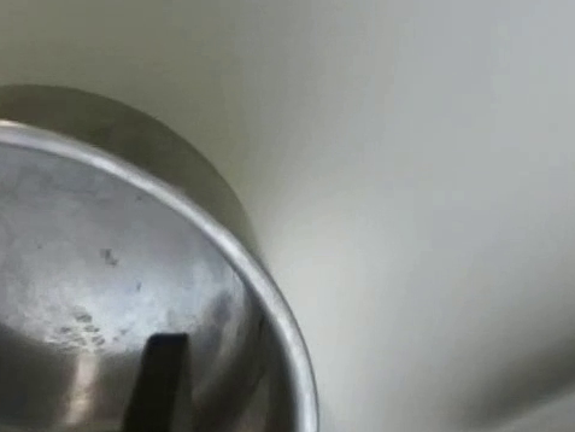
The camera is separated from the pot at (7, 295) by 0.275 m.
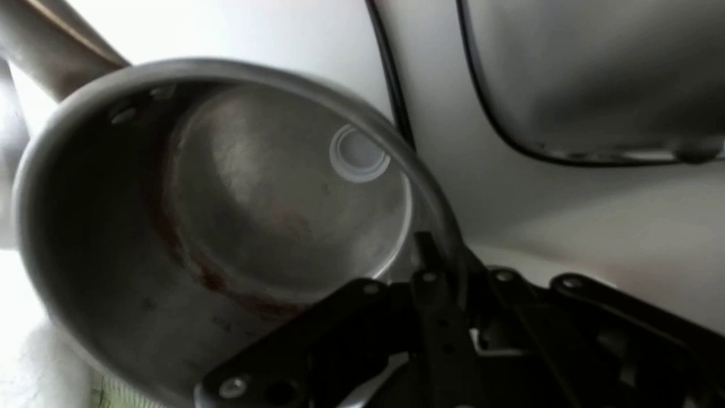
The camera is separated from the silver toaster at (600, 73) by 0.180 m.
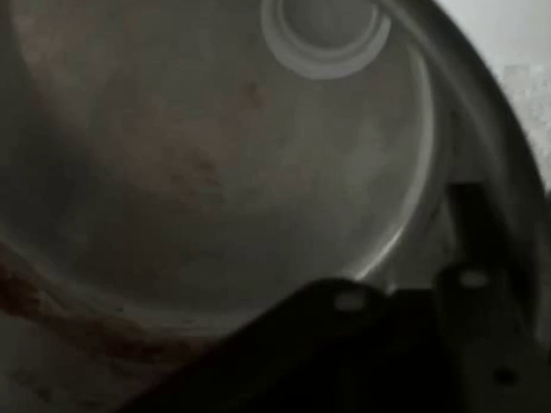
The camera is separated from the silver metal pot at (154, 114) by 0.190 m.
